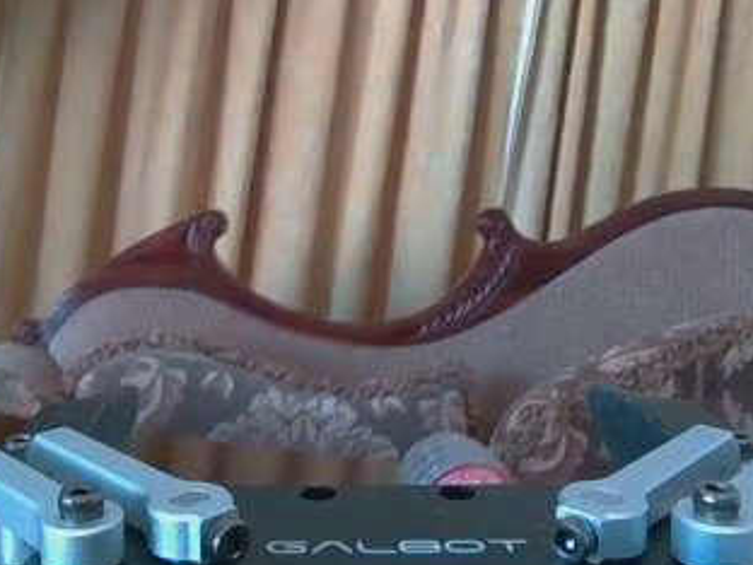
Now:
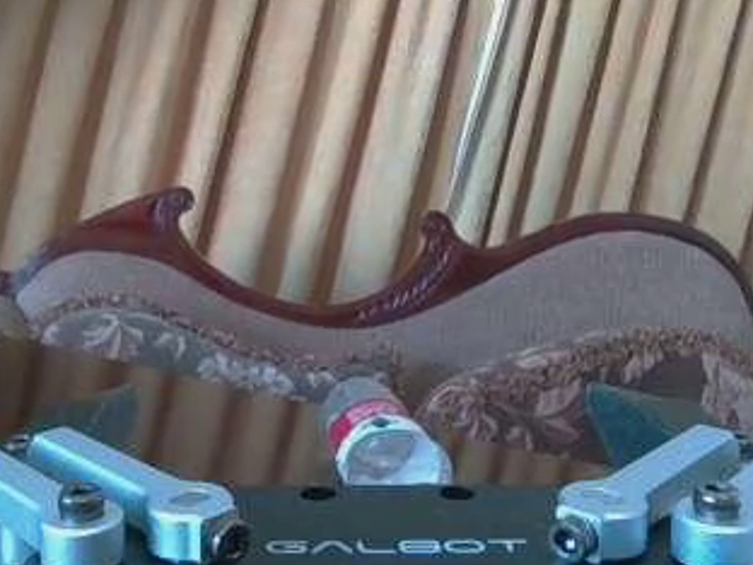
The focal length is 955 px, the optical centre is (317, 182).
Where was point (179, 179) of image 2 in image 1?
[212, 202]
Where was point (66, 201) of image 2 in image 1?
[96, 239]
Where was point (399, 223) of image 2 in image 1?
[452, 225]
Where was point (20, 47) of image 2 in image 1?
[32, 80]
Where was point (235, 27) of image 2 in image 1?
[255, 35]
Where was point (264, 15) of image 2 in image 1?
[285, 19]
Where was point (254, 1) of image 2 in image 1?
[273, 5]
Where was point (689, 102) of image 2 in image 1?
[750, 63]
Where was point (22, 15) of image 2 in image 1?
[31, 46]
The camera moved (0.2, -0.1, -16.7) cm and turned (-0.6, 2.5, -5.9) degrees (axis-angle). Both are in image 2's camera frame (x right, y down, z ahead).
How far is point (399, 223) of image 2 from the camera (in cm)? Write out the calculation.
Same point in image 1: (452, 225)
Lens distortion: small
Corrected for the turn = (452, 225) rotated by (0.6, -2.5, 5.9) degrees = (405, 226)
Shift in x = 405 − 399 = 6 px, too small to triangulate
Estimated depth ≈ 258.1 cm
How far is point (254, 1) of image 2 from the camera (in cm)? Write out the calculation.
Same point in image 1: (273, 5)
Lens distortion: small
Corrected for the turn = (273, 5) rotated by (0.6, -2.5, 5.9) degrees = (250, -12)
Shift in y = -12 − 1 = -13 px
Pixels from centre = -12 − 182 = -194 px
Depth = (focal length × move down − pixels from centre × move ahead) / shift = (955 × (-0.1) − (-194) × (-16.7)) / (-13) = (-95.5 − 3239.8) / (-13) = -3335.3 / (-13) = 256.6 cm
